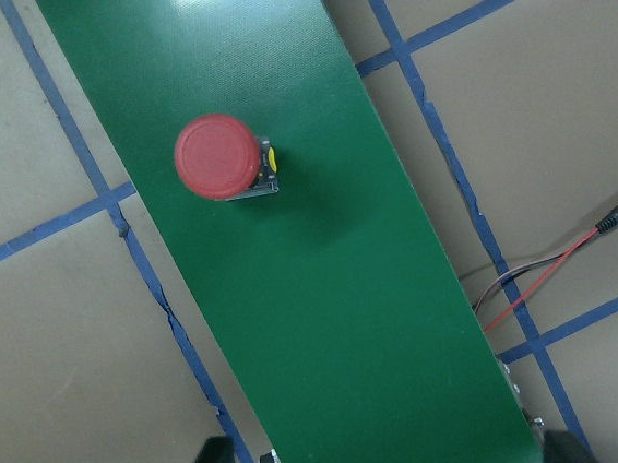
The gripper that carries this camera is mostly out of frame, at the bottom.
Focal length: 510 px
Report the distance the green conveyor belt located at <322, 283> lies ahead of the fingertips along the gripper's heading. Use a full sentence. Depth-wise, along the approach, the green conveyor belt located at <322, 283> lies in front of the fingers by 15.1cm.
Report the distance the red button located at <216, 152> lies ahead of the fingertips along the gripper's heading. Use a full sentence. Depth-wise, along the approach, the red button located at <216, 152> lies in front of the fingers by 7.2cm.
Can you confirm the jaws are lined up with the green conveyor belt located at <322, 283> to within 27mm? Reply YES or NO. NO
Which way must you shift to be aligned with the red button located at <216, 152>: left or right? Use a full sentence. The red button located at <216, 152> lies to the gripper's left.
